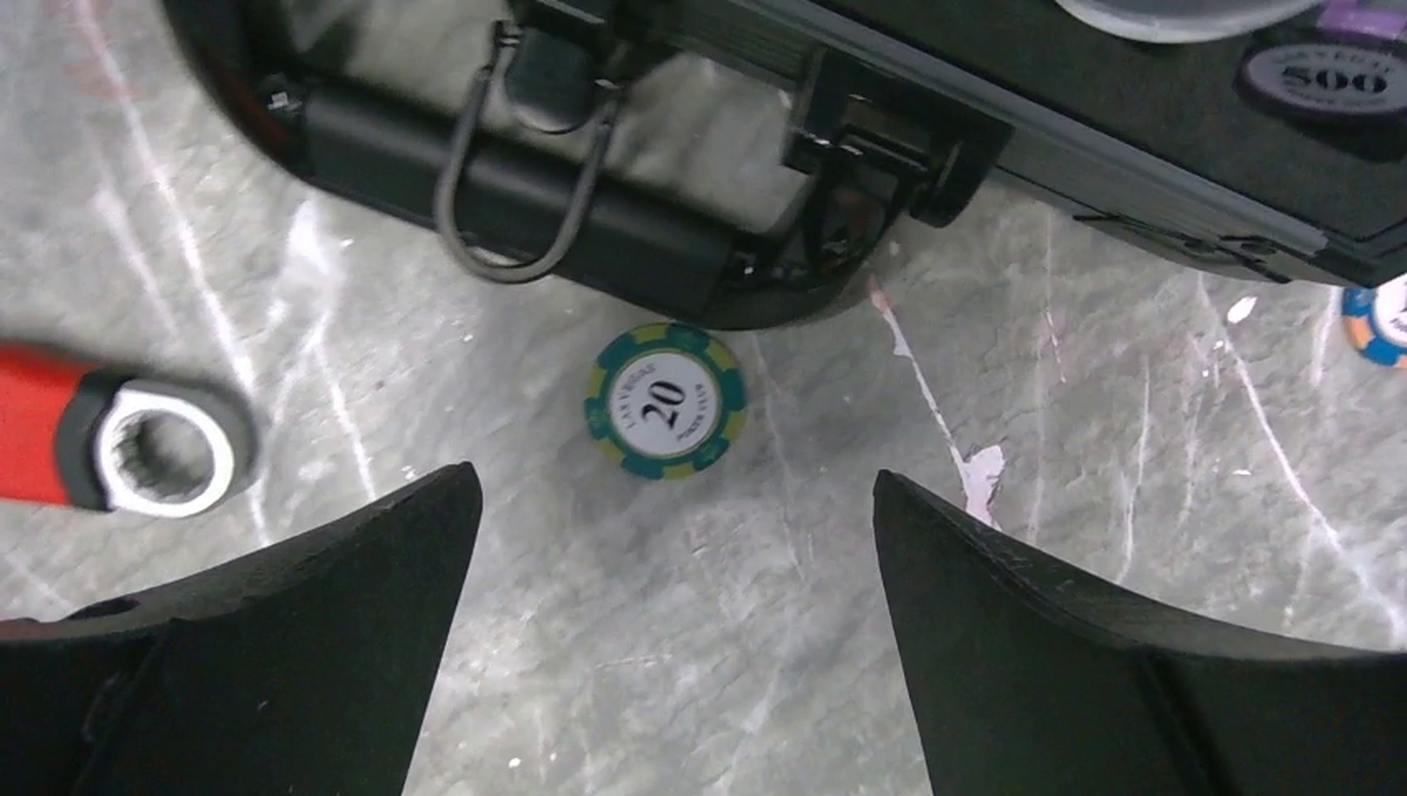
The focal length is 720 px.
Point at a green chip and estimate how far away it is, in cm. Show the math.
Pixel: (666, 393)
Edges: (584, 401), (745, 401)
Span in the image = 745 − 584 = 161 px
True span ≈ 4.0 cm
Distance = focal length × true span ÷ span in the image = 720 × 4.0 ÷ 161 = 17.9 cm
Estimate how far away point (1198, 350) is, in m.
0.189
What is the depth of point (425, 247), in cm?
16.8
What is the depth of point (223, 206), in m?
0.162
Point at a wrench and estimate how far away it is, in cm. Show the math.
Pixel: (85, 413)
Edges: (113, 509), (130, 374)
Span in the image = √((130 − 113)² + (509 − 374)²) = 136 px
True span ≈ 3.2 cm
Distance = focal length × true span ÷ span in the image = 720 × 3.2 ÷ 136 = 16.9 cm
